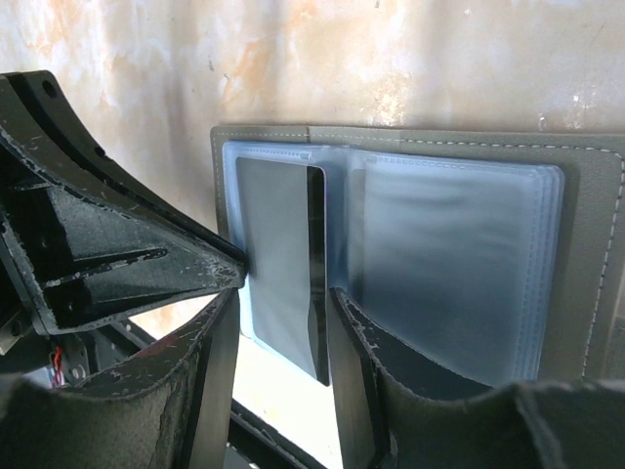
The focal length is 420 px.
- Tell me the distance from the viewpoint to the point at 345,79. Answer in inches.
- The depth is 5.8 in.
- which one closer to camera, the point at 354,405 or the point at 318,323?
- The closer one is the point at 354,405.
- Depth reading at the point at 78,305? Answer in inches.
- Somewhere near 6.9 in.
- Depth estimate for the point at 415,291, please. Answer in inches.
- Depth: 5.3 in.
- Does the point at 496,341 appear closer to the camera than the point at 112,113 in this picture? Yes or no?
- Yes.
